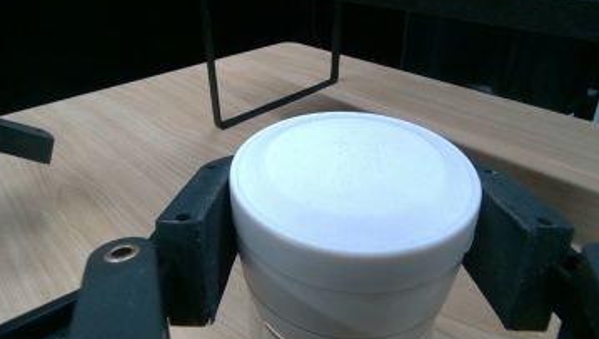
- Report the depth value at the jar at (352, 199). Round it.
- Around 7 cm.
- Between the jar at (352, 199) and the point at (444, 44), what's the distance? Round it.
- It's about 190 cm.
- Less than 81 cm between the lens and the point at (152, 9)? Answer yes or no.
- No.
